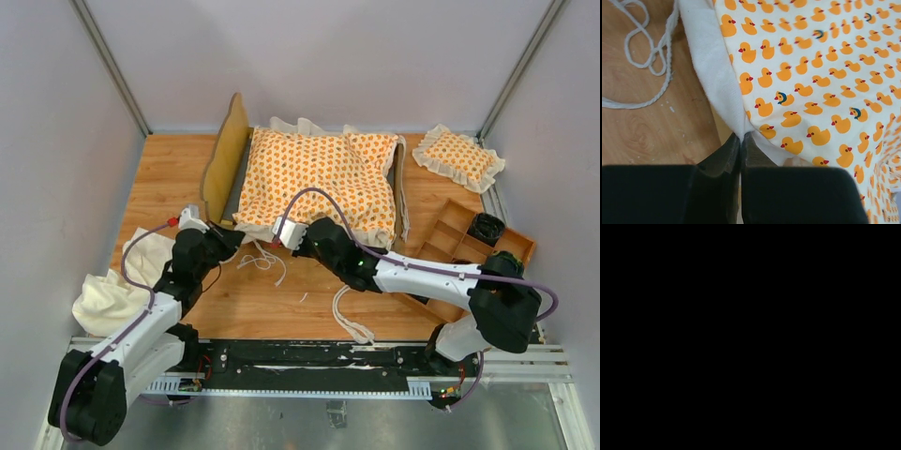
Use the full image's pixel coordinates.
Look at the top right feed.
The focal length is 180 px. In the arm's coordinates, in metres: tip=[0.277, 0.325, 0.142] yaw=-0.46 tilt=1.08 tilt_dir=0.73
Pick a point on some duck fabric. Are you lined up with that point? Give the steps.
Duck fabric: at (812, 84)
Where the gripper would land if it went straight down: (742, 134)
Error right in the image: about 0.058 m
Error up in the image: about 0.045 m
Image right, in the arm's axes = (cos(yaw), sin(yaw)) = (cos(-0.46), sin(-0.46)) = (0.896, -0.444)
Image up, in the arm's axes = (-sin(yaw), cos(yaw)) = (0.444, 0.896)
Move = error right * image right + error up * image up = 0.058 * (0.896, -0.444) + 0.045 * (0.444, 0.896) = (0.072, 0.015) m
Goal = tip + move = (0.277, 0.325) + (0.072, 0.015) = (0.349, 0.340) m
Distance to move = sqrt(0.072^2 + 0.015^2) = 0.074 m
Lined up (within 0.02 m)? 0.074 >= 0.02, so no
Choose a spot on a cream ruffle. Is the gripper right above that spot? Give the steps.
Cream ruffle: at (716, 89)
Where the gripper would land if it went straight down: (742, 134)
Error right in the image: about -0.026 m
Error up in the image: about 0.033 m
Image right, in the arm's axes = (cos(yaw), sin(yaw)) = (cos(-0.46), sin(-0.46)) = (0.896, -0.444)
Image up, in the arm's axes = (-sin(yaw), cos(yaw)) = (0.444, 0.896)
Move = error right * image right + error up * image up = -0.026 * (0.896, -0.444) + 0.033 * (0.444, 0.896) = (-0.009, 0.041) m
Goal = tip + move = (0.277, 0.325) + (-0.009, 0.041) = (0.268, 0.366) m
Distance to move = sqrt((-0.009)^2 + 0.041^2) = 0.042 m
Lined up (within 0.02 m)? 0.042 >= 0.02, so no
